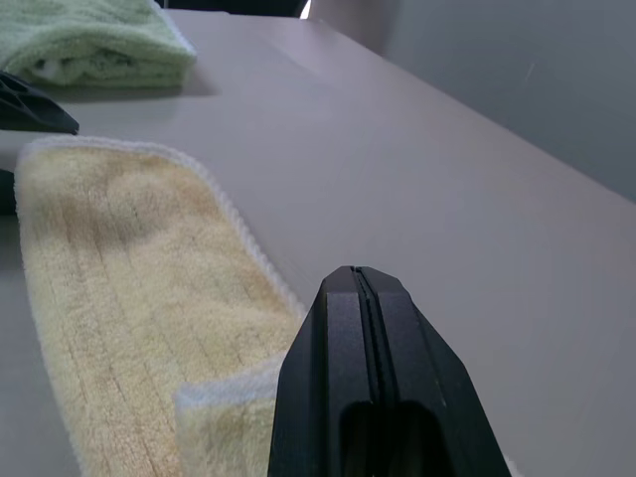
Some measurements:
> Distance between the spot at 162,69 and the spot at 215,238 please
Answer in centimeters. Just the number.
24.9
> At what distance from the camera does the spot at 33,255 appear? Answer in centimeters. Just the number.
19.0
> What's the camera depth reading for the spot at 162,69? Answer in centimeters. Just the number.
38.6
